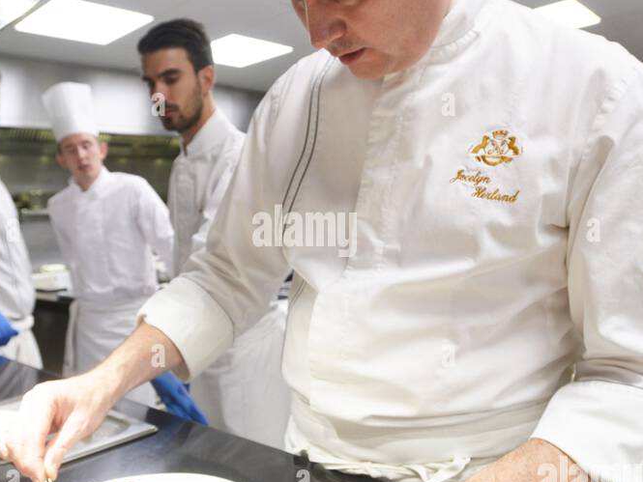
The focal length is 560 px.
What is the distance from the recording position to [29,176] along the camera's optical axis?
264 inches

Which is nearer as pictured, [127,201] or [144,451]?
[144,451]

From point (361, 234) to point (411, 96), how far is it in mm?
238

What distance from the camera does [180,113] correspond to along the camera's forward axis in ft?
8.74

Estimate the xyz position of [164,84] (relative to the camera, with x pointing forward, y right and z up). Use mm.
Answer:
(2592, -716, 705)

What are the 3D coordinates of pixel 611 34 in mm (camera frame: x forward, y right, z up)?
(5523, 2718, 1927)

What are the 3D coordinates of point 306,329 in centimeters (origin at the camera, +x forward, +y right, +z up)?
(102, -3, -16)

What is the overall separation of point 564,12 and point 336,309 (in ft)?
15.3

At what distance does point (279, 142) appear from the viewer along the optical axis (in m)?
1.15

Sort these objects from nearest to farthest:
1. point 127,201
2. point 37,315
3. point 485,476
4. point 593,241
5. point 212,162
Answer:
point 485,476
point 593,241
point 212,162
point 127,201
point 37,315

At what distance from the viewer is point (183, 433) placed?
1088mm

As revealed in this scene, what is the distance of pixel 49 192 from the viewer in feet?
22.2

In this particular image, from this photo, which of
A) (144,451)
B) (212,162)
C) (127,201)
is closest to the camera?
(144,451)

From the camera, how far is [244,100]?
7728 mm

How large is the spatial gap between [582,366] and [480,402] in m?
0.16

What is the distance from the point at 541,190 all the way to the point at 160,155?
7.40 meters

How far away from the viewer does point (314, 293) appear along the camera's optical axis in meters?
1.04

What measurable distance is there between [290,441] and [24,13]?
1.03 metres

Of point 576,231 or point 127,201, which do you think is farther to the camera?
point 127,201

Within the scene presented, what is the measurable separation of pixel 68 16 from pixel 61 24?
242 mm

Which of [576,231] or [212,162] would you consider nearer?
[576,231]

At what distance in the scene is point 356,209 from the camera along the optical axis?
0.97 metres

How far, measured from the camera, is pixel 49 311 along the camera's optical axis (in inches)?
194
